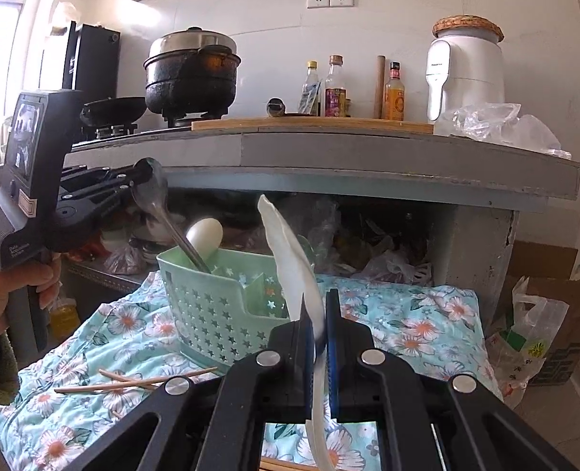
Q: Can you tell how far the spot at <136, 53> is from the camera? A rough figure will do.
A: The camera is 43 inches from the spot at <136, 53>.
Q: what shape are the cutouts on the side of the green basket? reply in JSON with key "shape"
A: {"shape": "star"}
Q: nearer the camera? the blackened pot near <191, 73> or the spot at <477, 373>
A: The spot at <477, 373> is closer to the camera.
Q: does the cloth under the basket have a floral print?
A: Yes, it's printed with flowers.
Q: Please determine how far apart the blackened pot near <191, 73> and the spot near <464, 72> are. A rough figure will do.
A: I get 27 inches.
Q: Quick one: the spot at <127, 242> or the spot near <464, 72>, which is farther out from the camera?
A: the spot at <127, 242>
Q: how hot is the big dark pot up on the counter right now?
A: Can't tell its temperature from a photo.
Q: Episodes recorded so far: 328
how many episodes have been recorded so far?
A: 328 episodes have been recorded so far.
